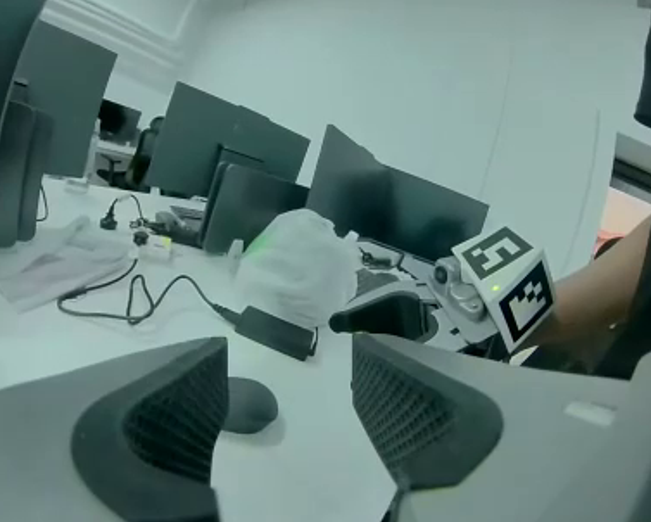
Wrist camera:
Of point 461,142 and the mouse seen at 252,407, which is a longer way from the camera? Point 461,142, it's more distant.
Along the viewing direction, how far away is point 311,45? Roughly 5.4 feet from the viewpoint.
How do point 114,137 and point 214,225 compare, which is closer to the camera? Closer: point 214,225
What depth does the camera see point 441,92 at? I'd say 4.2 feet.
Compared with point 168,68, is point 249,227 farther from the camera? no
Judging from the image, how far is the mouse seen at 252,407 from point 214,225? It comes to 1.5 feet.
